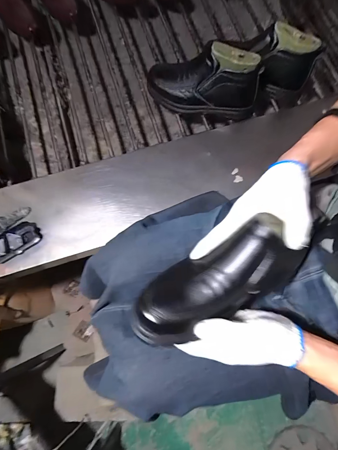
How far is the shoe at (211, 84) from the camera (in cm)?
58.8
